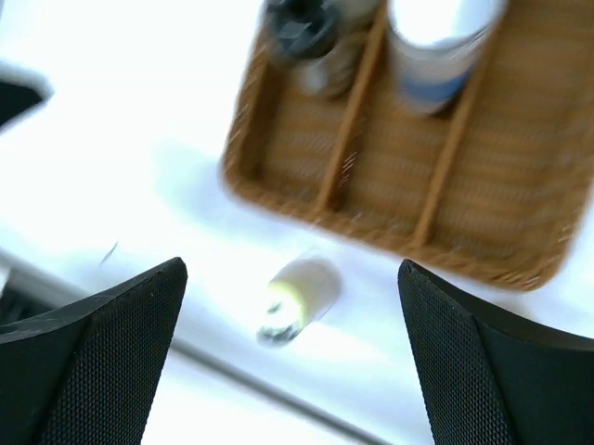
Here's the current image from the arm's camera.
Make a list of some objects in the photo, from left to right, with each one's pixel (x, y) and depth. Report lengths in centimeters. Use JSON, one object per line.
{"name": "white cylindrical container", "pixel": [305, 288], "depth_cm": 29.3}
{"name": "white cylindrical container", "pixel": [435, 45], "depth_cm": 20.3}
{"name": "brown wooden divided tray", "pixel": [495, 189], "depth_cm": 32.4}

